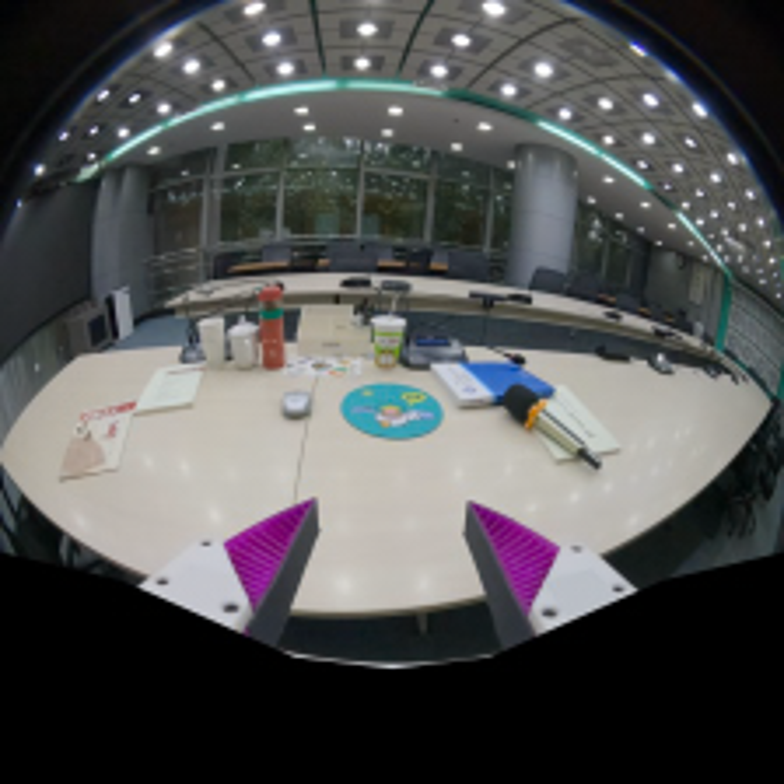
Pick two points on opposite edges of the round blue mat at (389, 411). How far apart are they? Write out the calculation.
Real size ~ 22.0 cm
Endpoints: (341, 411), (442, 411)
Size in the image = 442 - 341 = 101 px
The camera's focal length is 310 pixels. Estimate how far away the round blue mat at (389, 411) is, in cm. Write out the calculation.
Distance = focal length * real size / size in the image = 310 * 22.0 / 101 = 67.5 cm
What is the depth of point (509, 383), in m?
0.76
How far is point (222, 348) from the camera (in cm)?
75.9
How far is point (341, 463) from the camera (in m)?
0.50
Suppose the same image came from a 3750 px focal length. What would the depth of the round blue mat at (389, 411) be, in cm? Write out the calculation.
Distance = focal length * real size / size in the image = 3750 * 22.0 / 101 = 816.8 cm
